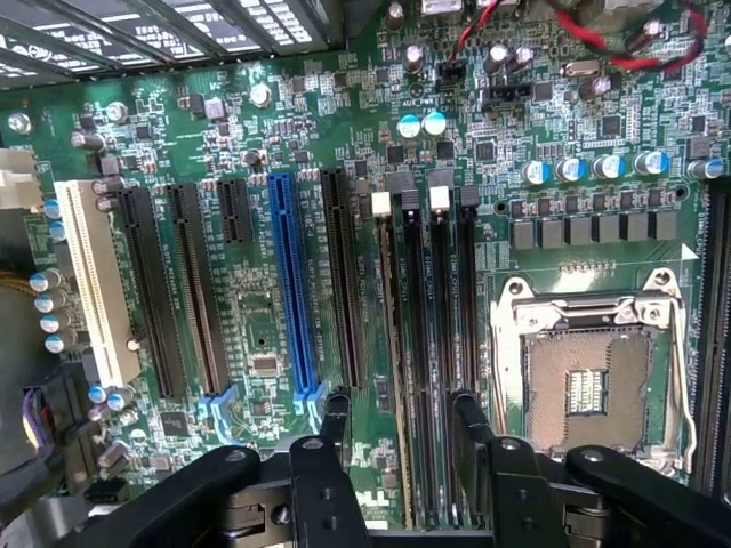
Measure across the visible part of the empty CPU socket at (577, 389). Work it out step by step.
Real size ~ 4.7 cm
Edge pixels: (529, 390), (645, 388)
Apparent size = sqrt((645 - 529)**2 + (390 - 388)**2) = 116 px
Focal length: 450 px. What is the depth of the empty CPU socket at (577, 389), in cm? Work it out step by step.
Distance from the camera = focal length * real size / apparent size = 450 * 4.7 / 116 = 18.2 cm
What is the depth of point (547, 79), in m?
0.16
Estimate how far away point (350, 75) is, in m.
0.17
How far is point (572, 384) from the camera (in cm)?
18.5
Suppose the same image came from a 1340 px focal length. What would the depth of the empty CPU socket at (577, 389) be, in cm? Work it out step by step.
Distance from the camera = focal length * real size / apparent size = 1340 * 4.7 / 116 = 54.3 cm
